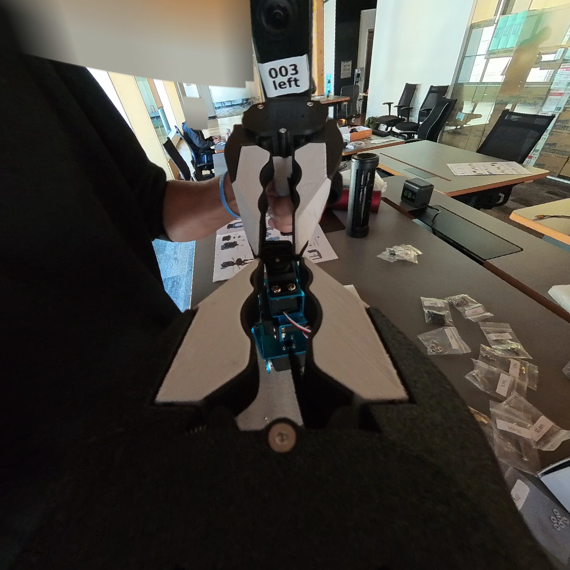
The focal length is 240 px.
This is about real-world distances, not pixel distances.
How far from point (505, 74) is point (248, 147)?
5.42 m

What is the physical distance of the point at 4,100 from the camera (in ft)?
0.53

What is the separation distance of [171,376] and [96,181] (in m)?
0.26

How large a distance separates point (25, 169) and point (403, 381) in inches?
10.53

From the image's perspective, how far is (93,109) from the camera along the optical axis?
0.26 metres

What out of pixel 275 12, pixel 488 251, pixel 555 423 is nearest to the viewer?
pixel 275 12

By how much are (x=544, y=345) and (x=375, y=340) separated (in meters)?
0.43

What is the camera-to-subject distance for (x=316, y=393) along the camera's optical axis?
0.07m

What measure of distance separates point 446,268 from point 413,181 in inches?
13.04

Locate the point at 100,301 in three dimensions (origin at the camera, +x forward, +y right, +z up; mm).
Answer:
(228, -176, -16)

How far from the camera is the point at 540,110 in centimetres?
317.5

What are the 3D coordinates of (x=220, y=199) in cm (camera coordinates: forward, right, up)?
(31.7, -8.6, 11.3)

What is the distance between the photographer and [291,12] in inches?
6.05

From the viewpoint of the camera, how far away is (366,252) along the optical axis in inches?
21.56

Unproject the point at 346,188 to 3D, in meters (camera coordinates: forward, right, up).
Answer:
(0.754, 0.193, 0.306)

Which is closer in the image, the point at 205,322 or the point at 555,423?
the point at 205,322

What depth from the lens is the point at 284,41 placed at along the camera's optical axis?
170 millimetres

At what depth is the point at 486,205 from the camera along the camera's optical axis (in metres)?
2.01

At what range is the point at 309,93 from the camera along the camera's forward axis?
0.21 meters

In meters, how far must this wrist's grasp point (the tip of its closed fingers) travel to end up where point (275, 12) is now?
0.16

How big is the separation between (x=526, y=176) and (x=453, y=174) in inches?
15.74

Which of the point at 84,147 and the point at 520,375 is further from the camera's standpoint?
the point at 520,375

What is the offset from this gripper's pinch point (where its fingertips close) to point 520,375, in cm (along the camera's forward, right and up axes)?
(15.7, 30.5, -13.2)

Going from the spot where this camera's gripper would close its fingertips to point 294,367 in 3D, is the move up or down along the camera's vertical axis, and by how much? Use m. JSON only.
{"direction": "down", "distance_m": 0.074}

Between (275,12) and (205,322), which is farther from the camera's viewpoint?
(275,12)

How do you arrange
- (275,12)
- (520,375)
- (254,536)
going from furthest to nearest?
(520,375), (275,12), (254,536)

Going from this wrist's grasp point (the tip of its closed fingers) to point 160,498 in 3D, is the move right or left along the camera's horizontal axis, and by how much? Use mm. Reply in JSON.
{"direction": "left", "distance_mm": 22}
